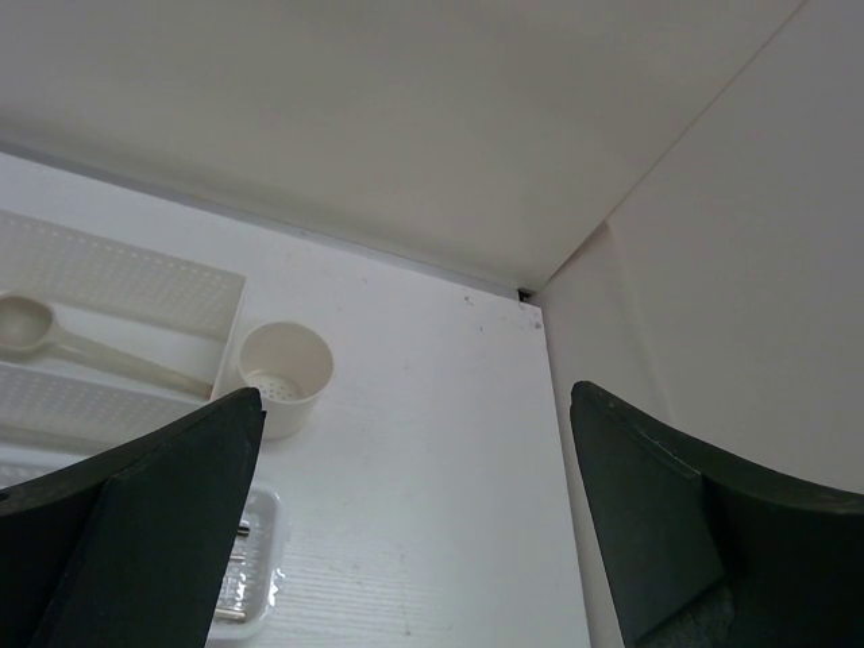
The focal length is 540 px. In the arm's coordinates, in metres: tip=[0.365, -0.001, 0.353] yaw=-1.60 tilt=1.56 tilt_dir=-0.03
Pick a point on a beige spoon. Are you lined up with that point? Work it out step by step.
Beige spoon: pixel (31, 330)
Where the gripper would land if lowered straight down: (252, 619)
Offset right in the picture ≈ -0.215 m
Offset up in the picture ≈ 0.186 m
Picture right, in the arm's axes = (cos(yaw), sin(yaw)) = (cos(-1.60), sin(-1.60)) = (-0.029, -1.000)
Picture up, in the arm's axes = (-sin(yaw), cos(yaw)) = (1.000, -0.029)
Move = offset right × picture right + offset up × picture up = -0.215 × (-0.029, -1.000) + 0.186 × (1.000, -0.029) = (0.192, 0.210) m
Goal = tip + move = (0.365, -0.001) + (0.192, 0.210) = (0.557, 0.209) m
Length of the move = √(0.192² + 0.210²) = 0.285 m
Lined up (within 0.02 m)? 0.285 ≥ 0.02, so no
